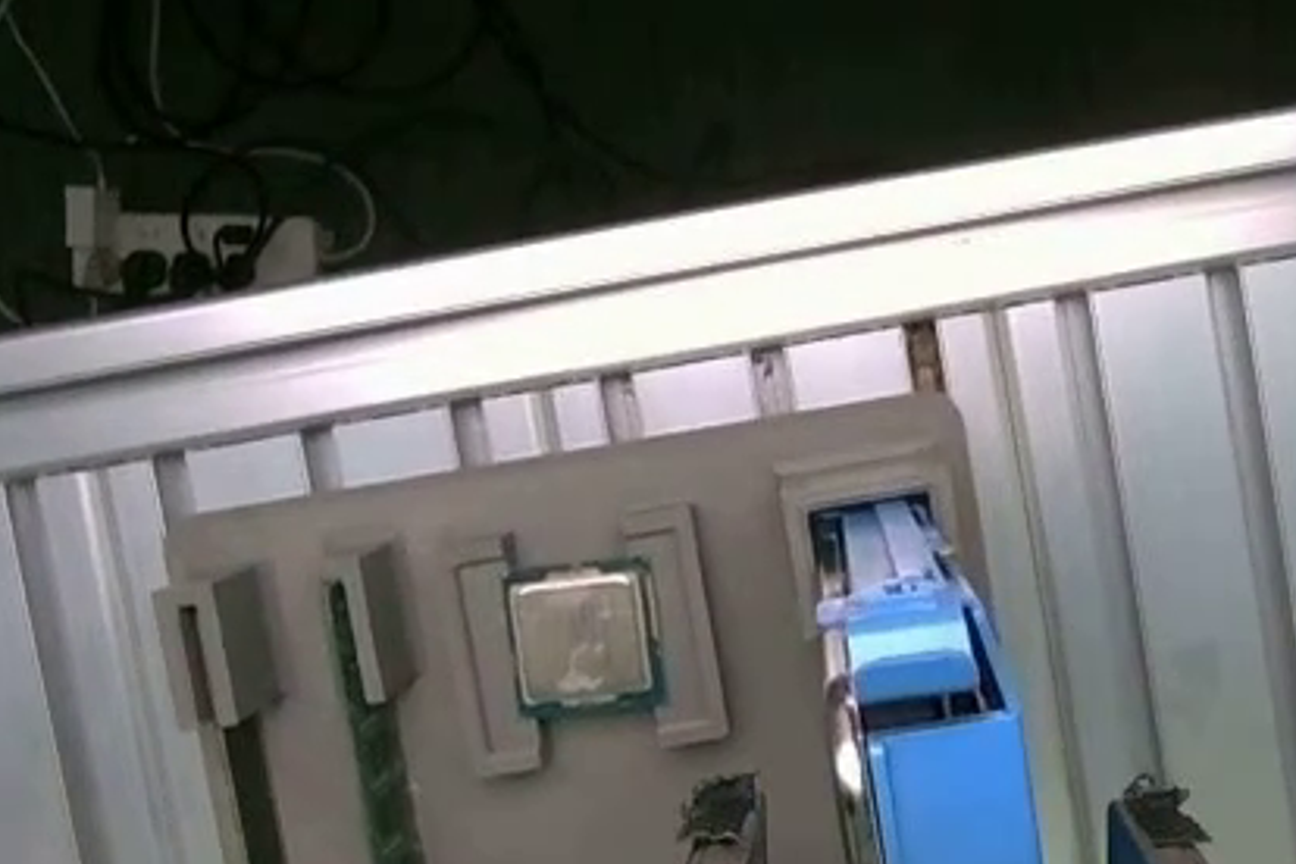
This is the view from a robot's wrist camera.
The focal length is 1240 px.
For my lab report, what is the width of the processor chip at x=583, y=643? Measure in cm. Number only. 3.3
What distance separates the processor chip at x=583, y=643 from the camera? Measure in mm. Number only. 304
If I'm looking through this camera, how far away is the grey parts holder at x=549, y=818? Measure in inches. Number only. 12.5
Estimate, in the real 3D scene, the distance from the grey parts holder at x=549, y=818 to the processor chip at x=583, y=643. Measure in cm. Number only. 5.1
